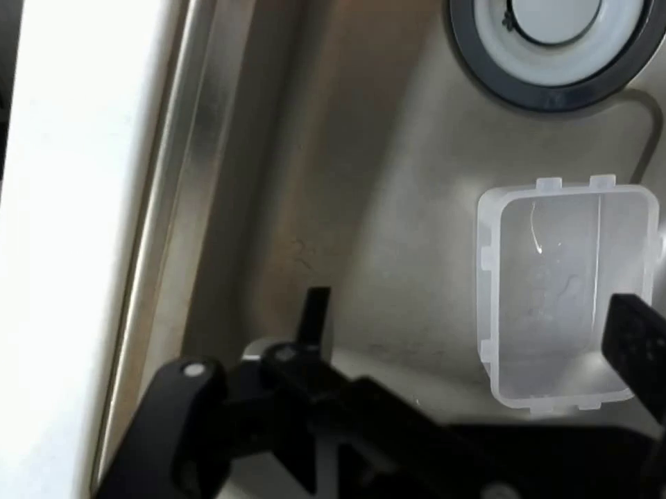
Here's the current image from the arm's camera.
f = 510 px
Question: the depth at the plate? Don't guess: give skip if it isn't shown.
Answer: skip

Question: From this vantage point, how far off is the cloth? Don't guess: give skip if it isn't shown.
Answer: skip

